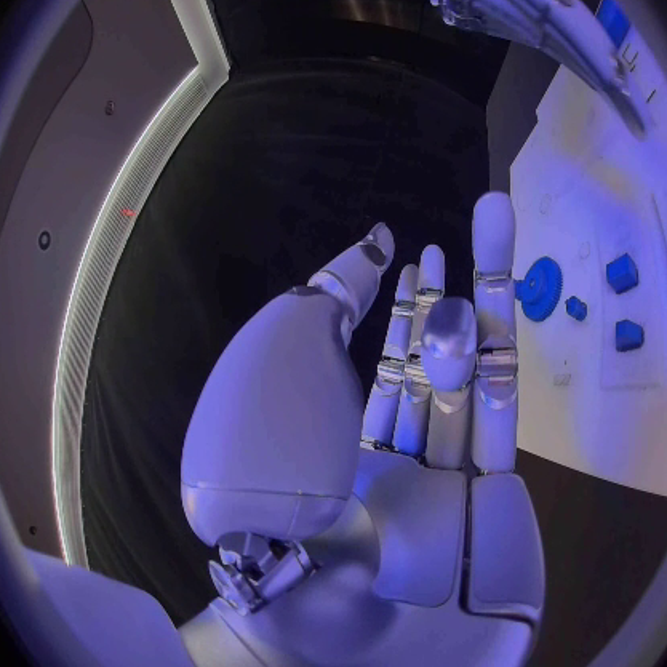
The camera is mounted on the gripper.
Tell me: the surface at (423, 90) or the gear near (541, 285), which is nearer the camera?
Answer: The gear near (541, 285) is nearer.
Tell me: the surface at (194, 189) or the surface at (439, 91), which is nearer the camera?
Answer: The surface at (439, 91) is nearer.
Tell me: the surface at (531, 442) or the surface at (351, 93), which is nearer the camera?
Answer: The surface at (531, 442) is nearer.
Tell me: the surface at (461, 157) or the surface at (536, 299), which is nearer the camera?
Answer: The surface at (536, 299) is nearer.
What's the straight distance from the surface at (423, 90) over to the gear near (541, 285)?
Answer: About 37.8 inches apart.
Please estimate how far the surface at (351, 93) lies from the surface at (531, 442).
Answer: Around 44.1 inches, point to point.
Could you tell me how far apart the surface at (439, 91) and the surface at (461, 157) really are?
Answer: The distance is about 12.9 inches.
